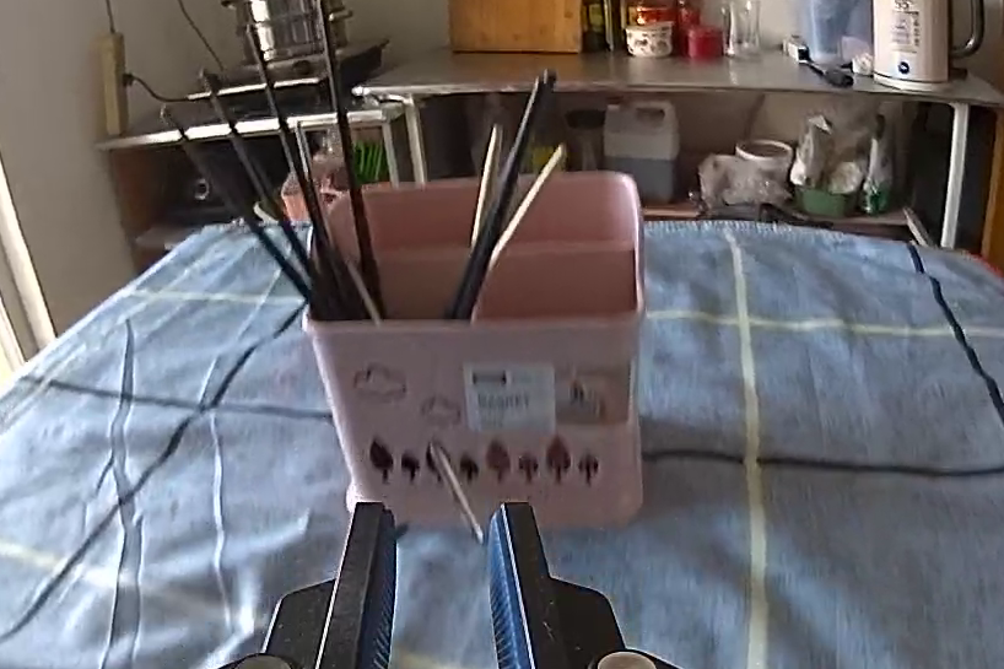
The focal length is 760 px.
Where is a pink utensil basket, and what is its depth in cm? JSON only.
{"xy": [525, 392], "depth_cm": 32.0}
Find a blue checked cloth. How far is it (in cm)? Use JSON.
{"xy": [846, 524], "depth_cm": 30.8}
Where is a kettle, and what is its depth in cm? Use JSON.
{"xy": [915, 4], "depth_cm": 95.5}
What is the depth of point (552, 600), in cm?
9.5
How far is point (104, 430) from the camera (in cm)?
46.4
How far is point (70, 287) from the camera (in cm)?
155.2
